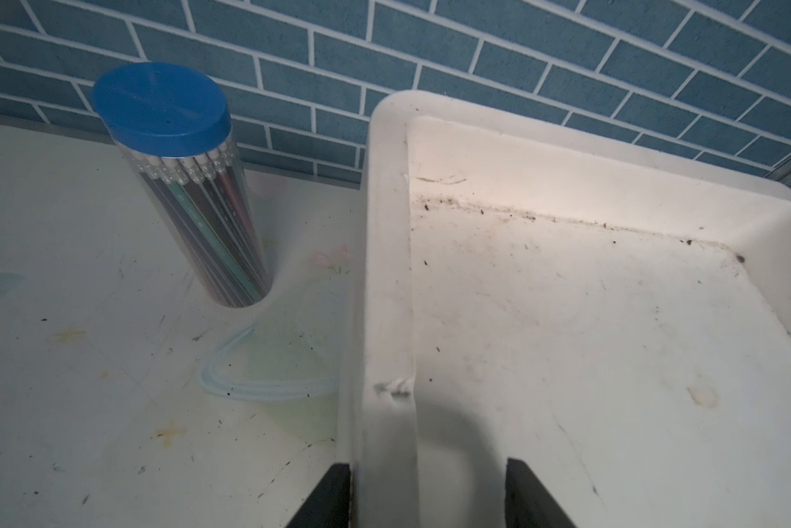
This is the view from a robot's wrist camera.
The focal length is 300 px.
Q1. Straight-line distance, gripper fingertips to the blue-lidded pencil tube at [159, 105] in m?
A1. 0.243 meters

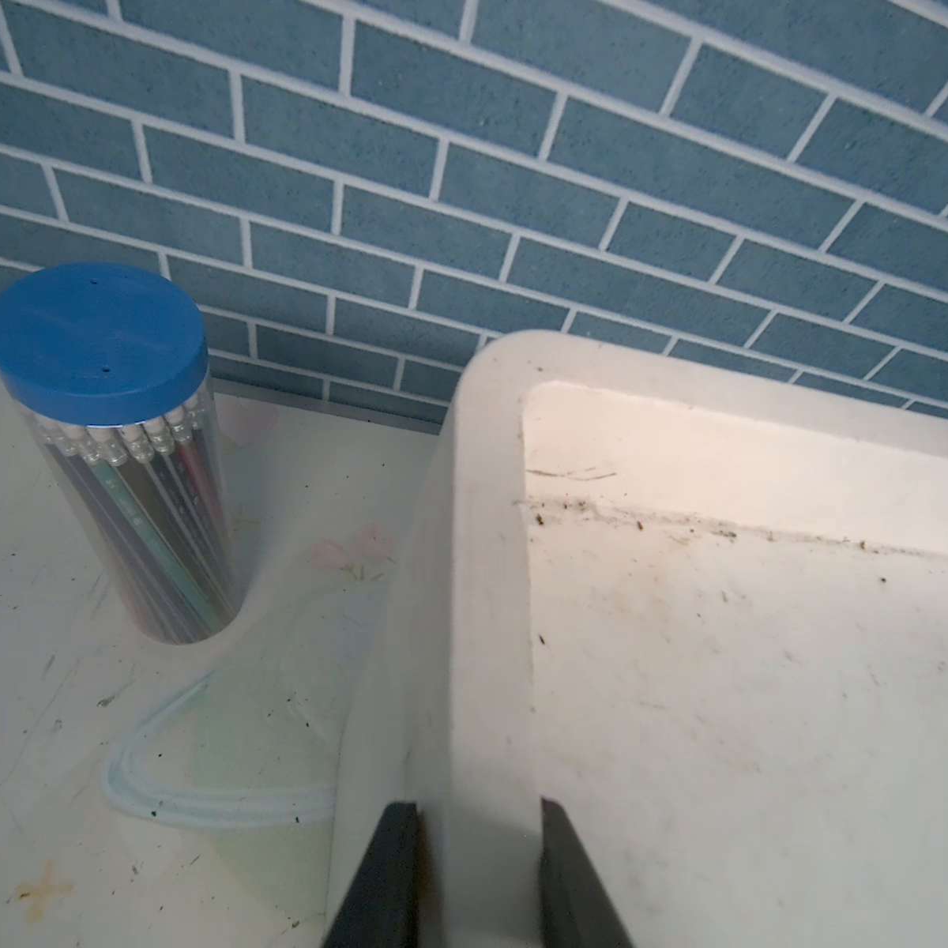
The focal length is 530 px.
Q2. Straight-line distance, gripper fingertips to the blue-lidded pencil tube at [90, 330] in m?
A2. 0.199 meters

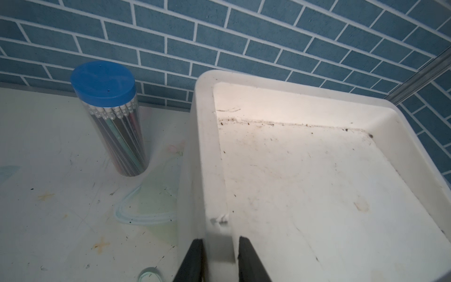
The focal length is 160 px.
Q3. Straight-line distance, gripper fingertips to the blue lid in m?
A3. 0.218 meters

